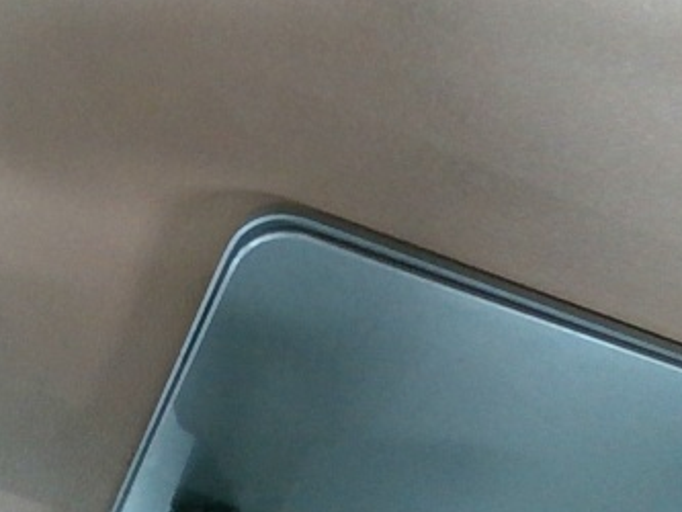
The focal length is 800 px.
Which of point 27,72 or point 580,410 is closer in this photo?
point 27,72

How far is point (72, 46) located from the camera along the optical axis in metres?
0.122

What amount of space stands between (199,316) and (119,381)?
0.94 inches

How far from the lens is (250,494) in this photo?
162 mm

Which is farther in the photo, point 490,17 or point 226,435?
point 226,435

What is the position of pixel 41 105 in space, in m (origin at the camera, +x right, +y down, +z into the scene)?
(-0.049, -0.025, 0.125)

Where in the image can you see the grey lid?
[513,455]

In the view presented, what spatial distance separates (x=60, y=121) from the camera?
0.127 metres

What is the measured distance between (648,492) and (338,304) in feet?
0.281

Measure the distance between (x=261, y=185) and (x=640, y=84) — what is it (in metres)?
0.067

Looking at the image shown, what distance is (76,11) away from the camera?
0.119 m

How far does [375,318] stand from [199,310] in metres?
0.032

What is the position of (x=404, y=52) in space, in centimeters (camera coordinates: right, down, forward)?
(1.0, -3.3, 13.1)

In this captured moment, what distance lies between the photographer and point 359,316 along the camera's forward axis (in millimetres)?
147

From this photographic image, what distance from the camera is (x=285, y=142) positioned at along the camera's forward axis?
0.135m

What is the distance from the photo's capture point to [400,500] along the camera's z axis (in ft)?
0.554

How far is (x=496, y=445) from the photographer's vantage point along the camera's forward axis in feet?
0.544
